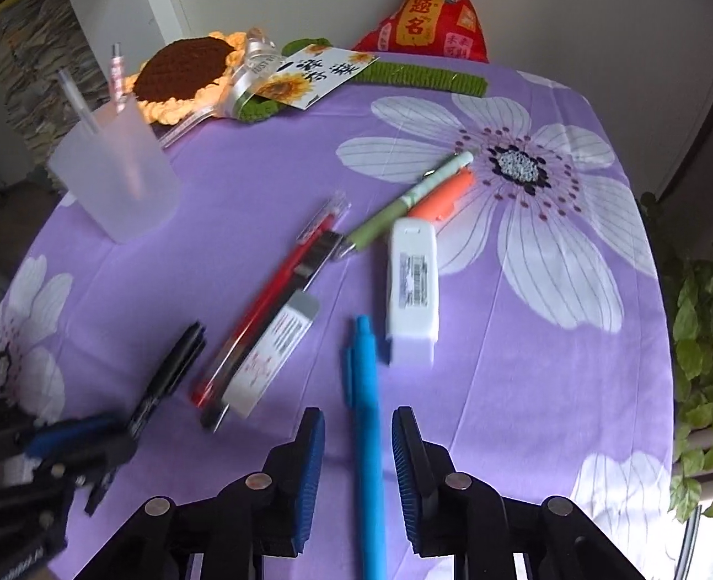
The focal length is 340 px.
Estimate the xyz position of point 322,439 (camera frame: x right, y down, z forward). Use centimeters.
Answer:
(-1.2, 5.3, 11.2)

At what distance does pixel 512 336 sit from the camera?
0.158 metres

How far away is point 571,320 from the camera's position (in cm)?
15.8

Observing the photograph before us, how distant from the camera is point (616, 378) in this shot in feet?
0.453

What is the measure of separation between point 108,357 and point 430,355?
0.194m

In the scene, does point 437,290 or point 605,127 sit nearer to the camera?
point 437,290

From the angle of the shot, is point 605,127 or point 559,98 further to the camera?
point 605,127

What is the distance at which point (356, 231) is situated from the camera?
0.628 feet

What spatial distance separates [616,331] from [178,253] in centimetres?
27.9

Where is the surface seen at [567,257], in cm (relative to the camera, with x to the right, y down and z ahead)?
(12.9, -2.3, 17.9)

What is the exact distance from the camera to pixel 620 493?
0.347ft

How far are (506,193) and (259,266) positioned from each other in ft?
0.547

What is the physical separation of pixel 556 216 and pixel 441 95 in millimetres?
173

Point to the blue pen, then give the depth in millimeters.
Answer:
[366, 421], 136 millimeters

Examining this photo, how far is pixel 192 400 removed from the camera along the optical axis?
5.84 inches

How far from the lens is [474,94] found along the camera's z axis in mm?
280

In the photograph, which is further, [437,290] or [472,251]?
[472,251]

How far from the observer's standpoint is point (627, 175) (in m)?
0.550

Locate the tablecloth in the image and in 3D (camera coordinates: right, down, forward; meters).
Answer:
(529,383), at (0.083, 0.043, 0.144)
